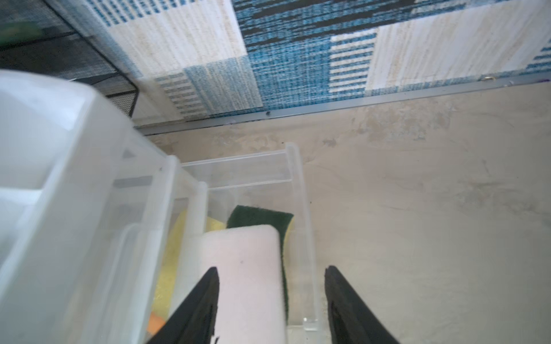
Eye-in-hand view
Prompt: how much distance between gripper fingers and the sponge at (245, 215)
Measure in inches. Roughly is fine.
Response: Approximately 5 inches.

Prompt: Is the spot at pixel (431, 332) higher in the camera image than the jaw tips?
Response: No.

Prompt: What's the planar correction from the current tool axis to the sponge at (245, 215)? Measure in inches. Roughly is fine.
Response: 1 inch to the left and 2 inches down.

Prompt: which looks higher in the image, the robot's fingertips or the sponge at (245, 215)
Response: In the image, the sponge at (245, 215) appears higher than the robot's fingertips.

